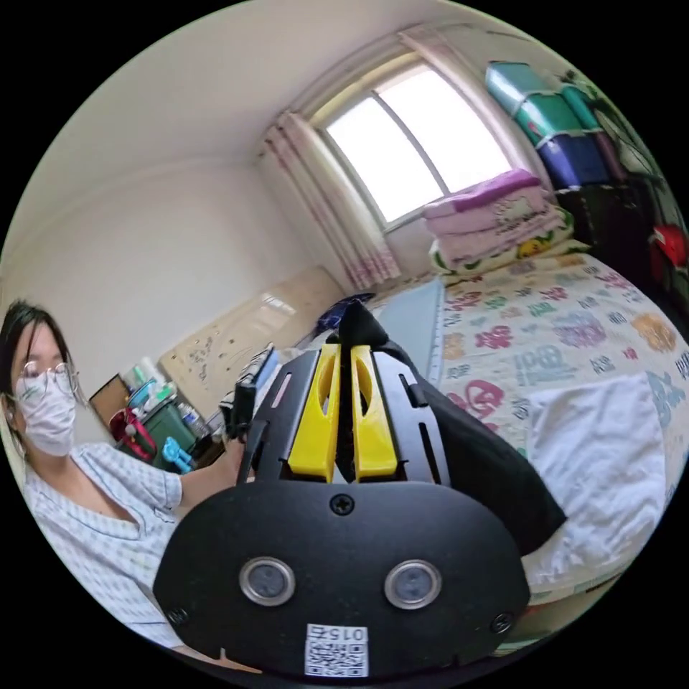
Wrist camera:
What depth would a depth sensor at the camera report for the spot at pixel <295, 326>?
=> 2.74 metres.
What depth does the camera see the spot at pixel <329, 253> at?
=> 3.07 metres.
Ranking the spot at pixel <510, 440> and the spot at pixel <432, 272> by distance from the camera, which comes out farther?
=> The spot at pixel <432, 272>.
